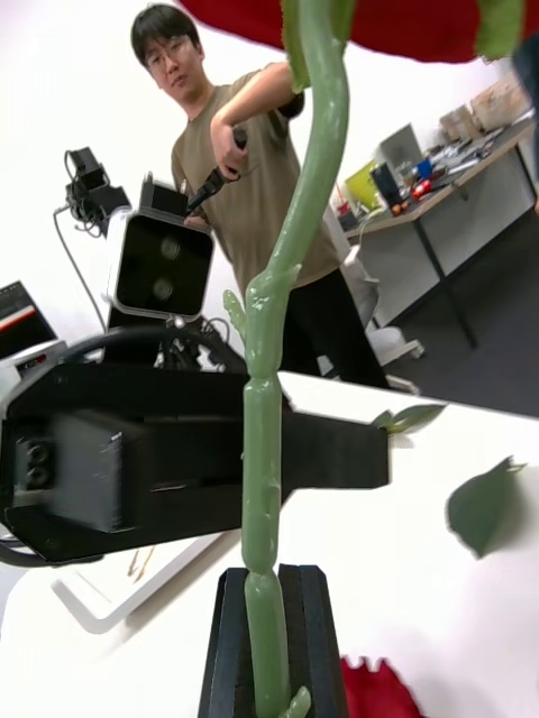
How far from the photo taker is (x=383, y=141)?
2496 mm

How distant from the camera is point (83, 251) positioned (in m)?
2.084

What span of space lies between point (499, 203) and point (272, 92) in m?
2.523

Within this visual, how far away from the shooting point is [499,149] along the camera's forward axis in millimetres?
1944

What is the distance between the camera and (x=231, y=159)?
112.6 centimetres

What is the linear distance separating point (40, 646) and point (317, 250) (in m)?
1.190

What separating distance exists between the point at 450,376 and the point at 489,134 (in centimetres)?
142.1

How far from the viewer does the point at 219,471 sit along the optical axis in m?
0.164

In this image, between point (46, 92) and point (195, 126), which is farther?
point (46, 92)

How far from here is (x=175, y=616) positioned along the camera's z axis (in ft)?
1.776

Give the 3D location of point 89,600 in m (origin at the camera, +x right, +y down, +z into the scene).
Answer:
(-0.226, 0.311, 0.565)

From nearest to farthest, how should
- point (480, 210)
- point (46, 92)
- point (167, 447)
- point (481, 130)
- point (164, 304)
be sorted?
point (167, 447), point (164, 304), point (46, 92), point (481, 130), point (480, 210)

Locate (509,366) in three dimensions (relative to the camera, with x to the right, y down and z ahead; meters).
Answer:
(1.032, 0.024, 1.846)

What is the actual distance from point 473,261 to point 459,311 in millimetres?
1132

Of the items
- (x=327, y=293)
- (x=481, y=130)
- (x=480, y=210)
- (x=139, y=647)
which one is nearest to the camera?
(x=139, y=647)

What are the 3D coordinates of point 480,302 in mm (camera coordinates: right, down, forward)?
(1207, -326, 2453)

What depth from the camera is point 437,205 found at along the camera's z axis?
111.71 inches

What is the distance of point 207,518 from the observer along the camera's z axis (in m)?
0.165

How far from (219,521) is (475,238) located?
3294 millimetres

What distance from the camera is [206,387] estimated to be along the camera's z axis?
6.85 inches

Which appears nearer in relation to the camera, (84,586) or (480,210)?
(84,586)

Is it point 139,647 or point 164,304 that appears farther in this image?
point 139,647

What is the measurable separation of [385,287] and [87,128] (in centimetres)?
187.2
